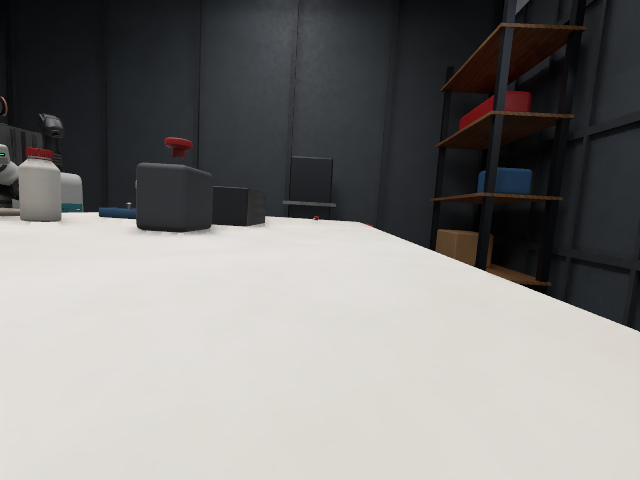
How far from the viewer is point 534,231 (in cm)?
277.0

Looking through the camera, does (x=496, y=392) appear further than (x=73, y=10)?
No

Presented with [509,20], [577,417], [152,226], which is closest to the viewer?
[577,417]

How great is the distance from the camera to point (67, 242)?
38.2 centimetres

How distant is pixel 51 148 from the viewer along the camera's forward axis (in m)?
1.192

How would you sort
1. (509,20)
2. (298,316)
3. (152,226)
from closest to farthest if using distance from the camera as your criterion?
(298,316) → (152,226) → (509,20)

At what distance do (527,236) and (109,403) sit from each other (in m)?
3.364

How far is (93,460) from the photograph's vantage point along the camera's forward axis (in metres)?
0.069

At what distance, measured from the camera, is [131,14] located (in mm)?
3692

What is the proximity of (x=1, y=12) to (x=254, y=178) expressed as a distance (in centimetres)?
370.1

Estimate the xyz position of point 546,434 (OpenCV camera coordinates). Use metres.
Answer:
(0.065, 0.056, 0.086)

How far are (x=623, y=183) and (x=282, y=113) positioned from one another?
3244mm

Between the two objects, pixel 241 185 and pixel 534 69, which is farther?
pixel 241 185

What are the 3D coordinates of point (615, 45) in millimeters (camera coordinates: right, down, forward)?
(2026, -1334, 2071)

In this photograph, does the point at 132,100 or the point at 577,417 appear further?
the point at 132,100

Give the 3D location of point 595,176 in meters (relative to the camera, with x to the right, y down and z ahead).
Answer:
(1.973, -0.455, 2.163)

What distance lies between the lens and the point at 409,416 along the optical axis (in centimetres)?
9.1

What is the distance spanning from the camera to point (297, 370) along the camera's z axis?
0.369ft

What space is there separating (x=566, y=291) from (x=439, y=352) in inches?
113.41

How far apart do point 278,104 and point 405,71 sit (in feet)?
5.207

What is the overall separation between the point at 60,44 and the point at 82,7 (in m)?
0.527

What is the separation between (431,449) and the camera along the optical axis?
0.078 metres

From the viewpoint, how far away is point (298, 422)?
0.279ft
